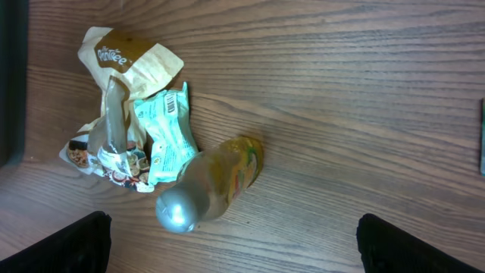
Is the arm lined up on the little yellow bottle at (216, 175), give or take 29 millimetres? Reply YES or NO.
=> NO
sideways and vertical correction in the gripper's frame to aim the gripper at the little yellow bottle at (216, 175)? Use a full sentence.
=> The in-plane displacement from the gripper axis to the little yellow bottle at (216, 175) amounts to 19 millimetres to the left and 36 millimetres down.
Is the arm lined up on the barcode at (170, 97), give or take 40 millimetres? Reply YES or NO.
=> NO
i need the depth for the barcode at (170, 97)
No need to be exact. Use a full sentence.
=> The distance between the lens and the barcode at (170, 97) is 308 millimetres.
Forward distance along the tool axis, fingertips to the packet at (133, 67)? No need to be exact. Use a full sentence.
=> Counting only the direction the gripper points, the packet at (133, 67) is ahead of the jaw tips by 226 millimetres.
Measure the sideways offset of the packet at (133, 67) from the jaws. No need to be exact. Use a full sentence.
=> The left-right offset of the packet at (133, 67) with respect to the end effector is 129 millimetres to the left.
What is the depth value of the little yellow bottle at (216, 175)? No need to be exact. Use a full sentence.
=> Measured from the camera, the little yellow bottle at (216, 175) is 191 millimetres away.
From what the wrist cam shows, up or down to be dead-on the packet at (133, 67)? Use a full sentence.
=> Going by the hand-eye camera, the hand must shift toward the packet at (133, 67) up.
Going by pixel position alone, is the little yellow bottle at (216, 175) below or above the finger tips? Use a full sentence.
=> In the image, the little yellow bottle at (216, 175) is above the finger tips.
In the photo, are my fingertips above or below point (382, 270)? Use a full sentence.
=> The fingertips appear above point (382, 270) in the photo.
